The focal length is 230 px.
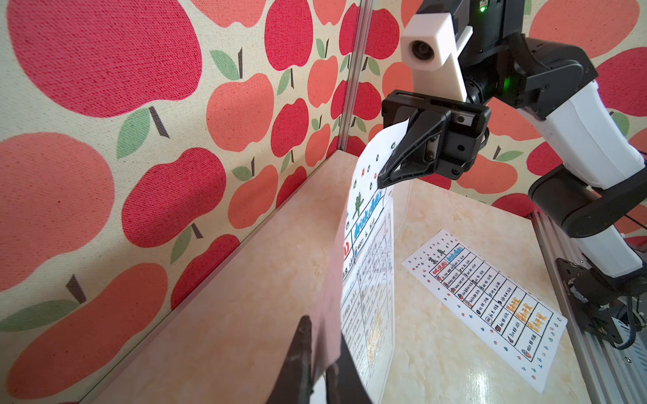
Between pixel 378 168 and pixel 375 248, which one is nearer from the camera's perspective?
pixel 378 168

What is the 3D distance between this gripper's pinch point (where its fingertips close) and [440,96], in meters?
0.228

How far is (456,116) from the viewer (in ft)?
0.669

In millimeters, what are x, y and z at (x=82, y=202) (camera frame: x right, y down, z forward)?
(-272, 5, 259)

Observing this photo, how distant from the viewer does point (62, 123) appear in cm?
22.5

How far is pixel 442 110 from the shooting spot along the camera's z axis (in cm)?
20.8

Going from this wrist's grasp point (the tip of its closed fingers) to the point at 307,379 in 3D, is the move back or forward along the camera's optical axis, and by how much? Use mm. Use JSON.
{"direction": "back", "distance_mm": 29}

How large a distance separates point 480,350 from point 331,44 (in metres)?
0.768

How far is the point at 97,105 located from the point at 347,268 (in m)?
0.307

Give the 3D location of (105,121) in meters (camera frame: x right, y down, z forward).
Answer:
(-0.241, -0.081, 0.254)

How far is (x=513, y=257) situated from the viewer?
0.616 m

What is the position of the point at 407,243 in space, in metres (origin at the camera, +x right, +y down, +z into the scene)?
(0.239, 0.116, 0.611)

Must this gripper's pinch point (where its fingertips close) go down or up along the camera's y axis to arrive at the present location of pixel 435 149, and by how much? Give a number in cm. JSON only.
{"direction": "up", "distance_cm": 9.2}

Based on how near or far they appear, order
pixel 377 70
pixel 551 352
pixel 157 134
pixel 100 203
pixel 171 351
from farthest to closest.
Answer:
pixel 377 70 > pixel 551 352 > pixel 171 351 > pixel 157 134 > pixel 100 203

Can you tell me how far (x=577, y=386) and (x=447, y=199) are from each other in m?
0.488

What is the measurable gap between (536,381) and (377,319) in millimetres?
404

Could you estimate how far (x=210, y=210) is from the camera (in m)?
0.440

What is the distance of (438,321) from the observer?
465 millimetres

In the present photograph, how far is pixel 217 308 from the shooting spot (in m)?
0.430

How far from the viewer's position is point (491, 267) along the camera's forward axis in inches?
22.99

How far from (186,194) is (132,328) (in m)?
0.223

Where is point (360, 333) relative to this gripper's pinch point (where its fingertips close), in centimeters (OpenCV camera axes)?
(3.7, 6.2, 10.5)

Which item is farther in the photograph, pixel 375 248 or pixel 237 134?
pixel 237 134

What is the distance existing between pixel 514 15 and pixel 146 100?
15.55 inches

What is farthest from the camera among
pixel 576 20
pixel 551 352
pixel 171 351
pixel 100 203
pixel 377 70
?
pixel 377 70

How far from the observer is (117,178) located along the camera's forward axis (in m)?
0.282

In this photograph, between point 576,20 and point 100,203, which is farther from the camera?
point 576,20
